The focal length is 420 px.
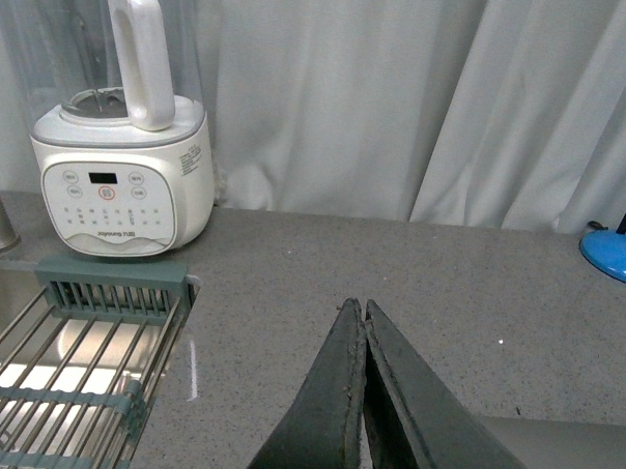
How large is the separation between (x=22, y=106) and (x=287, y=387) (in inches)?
17.78

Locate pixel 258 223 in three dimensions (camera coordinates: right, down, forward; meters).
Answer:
(-0.086, -0.018, 0.660)

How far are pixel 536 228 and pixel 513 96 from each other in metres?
0.23

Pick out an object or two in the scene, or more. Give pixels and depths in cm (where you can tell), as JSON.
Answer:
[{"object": "lid", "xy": [619, 256], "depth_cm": 61.6}, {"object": "white blender", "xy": [124, 158], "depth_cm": 46.8}, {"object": "wire rack", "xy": [67, 367]}]

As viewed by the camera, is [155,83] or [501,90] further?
[501,90]

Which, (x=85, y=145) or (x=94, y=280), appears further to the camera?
(x=94, y=280)

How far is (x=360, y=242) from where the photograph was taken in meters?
0.63

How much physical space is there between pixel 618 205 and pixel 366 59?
0.48 meters

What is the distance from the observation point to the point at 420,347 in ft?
1.52

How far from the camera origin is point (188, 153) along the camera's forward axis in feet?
1.67

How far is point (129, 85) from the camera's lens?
47.6 cm

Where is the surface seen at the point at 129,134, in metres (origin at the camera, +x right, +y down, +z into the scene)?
(-0.216, -0.118, 0.484)

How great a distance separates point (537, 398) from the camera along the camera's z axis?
41.5cm

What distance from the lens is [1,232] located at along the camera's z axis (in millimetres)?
558

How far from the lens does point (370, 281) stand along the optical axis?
557 millimetres

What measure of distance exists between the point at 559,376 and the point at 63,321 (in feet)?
2.02

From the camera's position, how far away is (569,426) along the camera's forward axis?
0.39 metres

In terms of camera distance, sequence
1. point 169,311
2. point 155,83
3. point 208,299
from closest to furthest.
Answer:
1. point 155,83
2. point 208,299
3. point 169,311
